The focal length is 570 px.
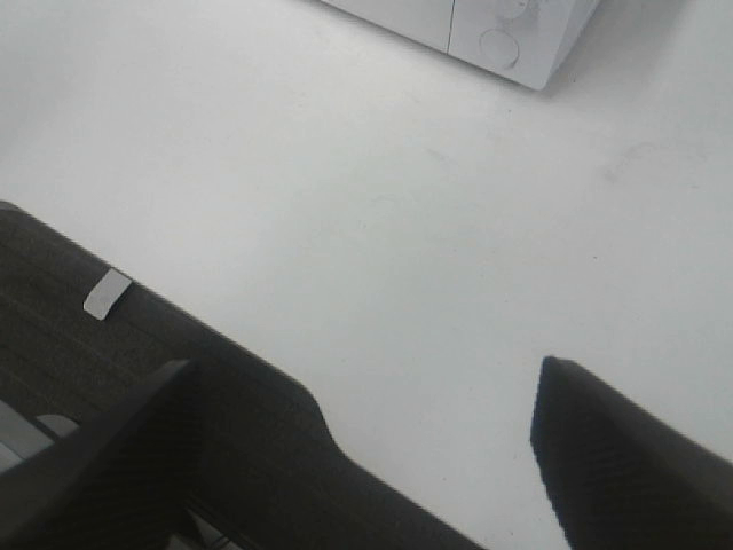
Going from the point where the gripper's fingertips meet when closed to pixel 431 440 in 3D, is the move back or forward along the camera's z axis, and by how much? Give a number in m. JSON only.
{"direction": "forward", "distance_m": 0.276}

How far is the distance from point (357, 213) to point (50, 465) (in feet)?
1.327

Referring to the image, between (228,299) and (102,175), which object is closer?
(228,299)

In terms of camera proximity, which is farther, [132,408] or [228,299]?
[228,299]

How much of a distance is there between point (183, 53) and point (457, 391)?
1.344 feet

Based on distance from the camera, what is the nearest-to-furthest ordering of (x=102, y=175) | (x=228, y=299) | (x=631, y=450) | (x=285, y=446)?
(x=631, y=450) < (x=285, y=446) < (x=228, y=299) < (x=102, y=175)

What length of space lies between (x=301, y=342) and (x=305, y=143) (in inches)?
7.14

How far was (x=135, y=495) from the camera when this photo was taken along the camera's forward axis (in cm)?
8.9

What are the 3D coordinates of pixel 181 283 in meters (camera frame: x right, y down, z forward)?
(-0.147, 0.024, 0.455)

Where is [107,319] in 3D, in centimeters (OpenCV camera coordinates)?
(-20.0, 5.1, 44.3)

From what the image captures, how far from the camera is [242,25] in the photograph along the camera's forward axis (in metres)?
0.571

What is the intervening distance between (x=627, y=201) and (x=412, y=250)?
0.179 meters

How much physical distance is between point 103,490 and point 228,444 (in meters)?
0.340

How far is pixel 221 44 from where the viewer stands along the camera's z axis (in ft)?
1.846

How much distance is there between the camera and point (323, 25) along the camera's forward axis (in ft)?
1.853

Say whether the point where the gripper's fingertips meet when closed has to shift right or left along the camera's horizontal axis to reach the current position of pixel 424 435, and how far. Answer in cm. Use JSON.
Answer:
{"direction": "right", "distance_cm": 3.9}

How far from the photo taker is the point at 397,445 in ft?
1.297

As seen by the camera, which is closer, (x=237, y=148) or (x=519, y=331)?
(x=519, y=331)

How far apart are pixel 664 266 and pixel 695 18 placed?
0.264 meters

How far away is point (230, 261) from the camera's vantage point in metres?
0.462

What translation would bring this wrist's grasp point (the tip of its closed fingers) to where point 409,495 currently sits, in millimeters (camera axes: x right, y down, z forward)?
(28, 129, 261)

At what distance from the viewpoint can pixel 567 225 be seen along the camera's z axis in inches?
18.21

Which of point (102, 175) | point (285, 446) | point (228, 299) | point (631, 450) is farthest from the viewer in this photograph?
point (102, 175)

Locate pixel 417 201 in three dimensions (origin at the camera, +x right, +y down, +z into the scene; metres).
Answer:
(0.042, -0.044, 0.479)

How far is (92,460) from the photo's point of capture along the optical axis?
0.079m

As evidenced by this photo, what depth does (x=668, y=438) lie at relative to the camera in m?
0.086

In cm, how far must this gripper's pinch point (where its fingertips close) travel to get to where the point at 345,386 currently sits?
30.2
